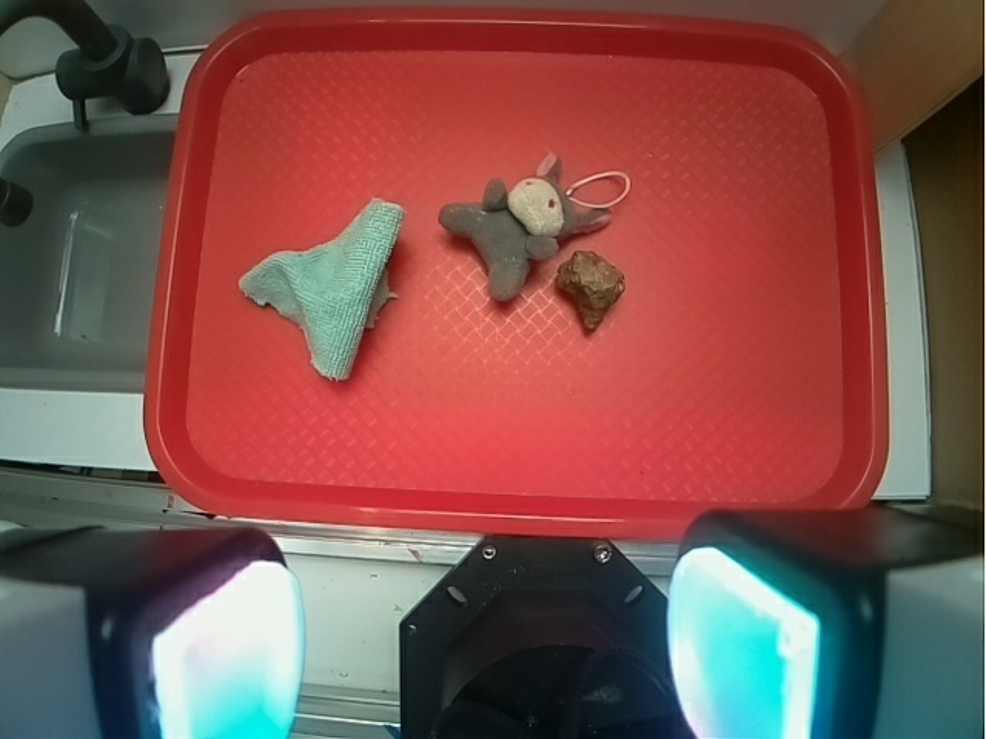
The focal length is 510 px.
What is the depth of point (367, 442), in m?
0.285
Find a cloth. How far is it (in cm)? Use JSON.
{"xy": [325, 280], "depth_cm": 25.9}
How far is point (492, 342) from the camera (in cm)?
28.8
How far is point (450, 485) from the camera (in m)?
0.282
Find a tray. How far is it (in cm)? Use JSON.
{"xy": [772, 430], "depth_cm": 27.9}
